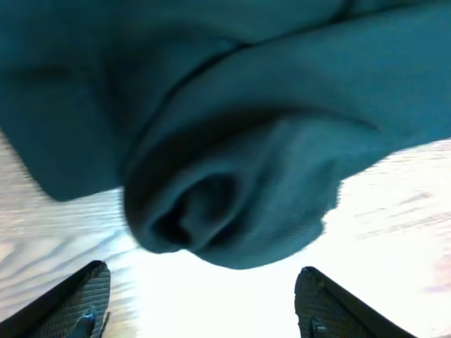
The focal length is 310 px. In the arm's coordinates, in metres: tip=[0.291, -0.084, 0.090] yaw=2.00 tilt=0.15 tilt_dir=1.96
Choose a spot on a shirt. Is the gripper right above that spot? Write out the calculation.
Shirt: pixel (223, 196)
Going straight down, the gripper lands at: (179, 155)
Offset right in the picture ≈ 0.026 m
Offset up in the picture ≈ -0.026 m
Picture right, in the arm's axes = (cos(yaw), sin(yaw)) = (cos(2.00), sin(2.00)) = (-0.416, 0.909)
Picture up, in the arm's axes = (-sin(yaw), cos(yaw)) = (-0.909, -0.416)
Move = offset right × picture right + offset up × picture up = 0.026 × (-0.416, 0.909) + (-0.026) × (-0.909, -0.416) = (0.013, 0.034) m
Target = tip + move = (0.291, -0.084) + (0.013, 0.034) = (0.304, -0.050) m
Distance to move = √(0.013² + 0.034²) = 0.036 m
Lined up (within 0.02 m)? 0.036 ≥ 0.02, so no
